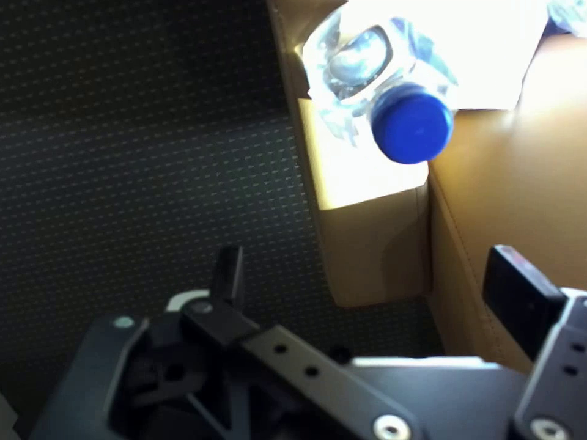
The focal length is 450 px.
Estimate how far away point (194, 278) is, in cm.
113.2
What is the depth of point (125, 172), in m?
1.006
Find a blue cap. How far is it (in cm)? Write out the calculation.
Location: (413, 126)
Edges: (381, 91), (438, 155)
Size in the image = √((438 − 381)² + (155 − 91)²) = 86 px
Actual size ≈ 3.4 cm
Distance = focal length × actual size ÷ size in the image = 450 × 3.4 ÷ 86 = 17.8 cm
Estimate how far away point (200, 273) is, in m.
1.126
